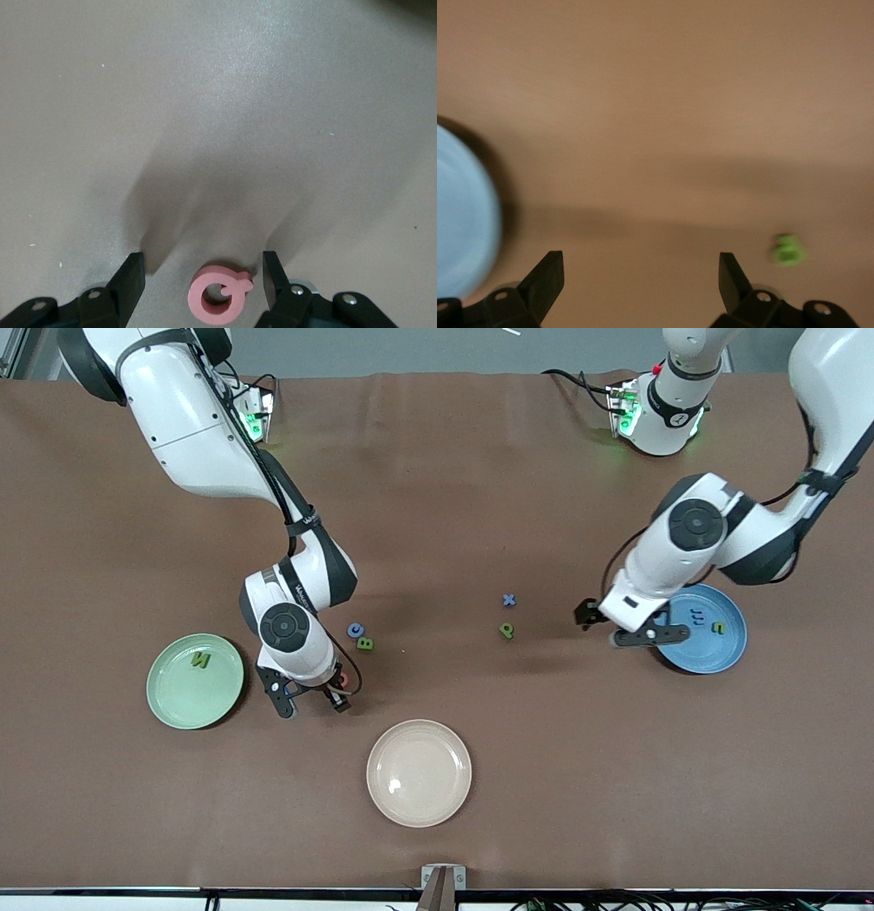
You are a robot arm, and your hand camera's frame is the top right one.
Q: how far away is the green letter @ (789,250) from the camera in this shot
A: ~27.7cm.
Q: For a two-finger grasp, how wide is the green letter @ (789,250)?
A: ~3.5cm.
